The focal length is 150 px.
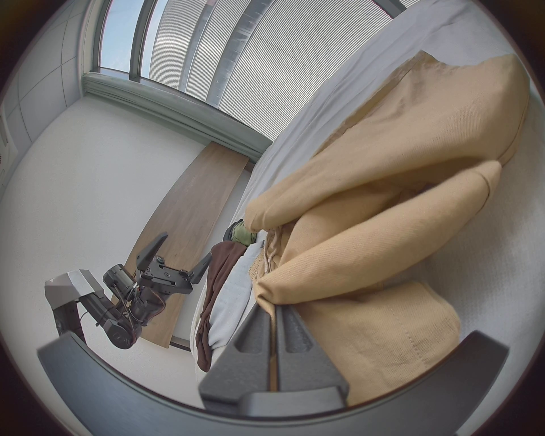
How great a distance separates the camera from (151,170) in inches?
34.68

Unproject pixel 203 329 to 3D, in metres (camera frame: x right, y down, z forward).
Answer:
(-0.185, 0.299, 0.316)

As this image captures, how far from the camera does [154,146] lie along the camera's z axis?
95.7cm

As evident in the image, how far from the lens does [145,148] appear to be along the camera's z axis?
0.908m

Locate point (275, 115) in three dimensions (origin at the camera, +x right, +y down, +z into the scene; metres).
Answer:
(0.028, -0.803, 1.020)

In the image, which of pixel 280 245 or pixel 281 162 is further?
pixel 281 162

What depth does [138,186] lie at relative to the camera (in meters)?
0.793

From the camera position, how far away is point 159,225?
0.762 meters

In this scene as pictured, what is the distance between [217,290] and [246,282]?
11.5 cm

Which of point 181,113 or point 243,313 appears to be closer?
point 243,313

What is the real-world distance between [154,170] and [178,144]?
360mm

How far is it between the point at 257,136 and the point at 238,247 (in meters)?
1.035

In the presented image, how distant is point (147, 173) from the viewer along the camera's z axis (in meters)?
0.858

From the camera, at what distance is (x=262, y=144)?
1.150m

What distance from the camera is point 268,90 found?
875mm

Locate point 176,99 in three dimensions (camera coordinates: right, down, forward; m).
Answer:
(-0.768, -0.954, 0.856)

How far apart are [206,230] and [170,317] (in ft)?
1.824

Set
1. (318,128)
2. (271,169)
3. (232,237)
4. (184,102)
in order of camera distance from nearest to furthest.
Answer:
(318,128)
(232,237)
(271,169)
(184,102)

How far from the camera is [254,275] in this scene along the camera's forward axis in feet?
0.916

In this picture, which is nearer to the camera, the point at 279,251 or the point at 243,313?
the point at 279,251

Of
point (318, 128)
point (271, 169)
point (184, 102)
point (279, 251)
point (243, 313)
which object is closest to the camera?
point (279, 251)

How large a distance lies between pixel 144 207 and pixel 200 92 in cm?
103.7

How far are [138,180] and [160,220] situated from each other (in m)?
0.381
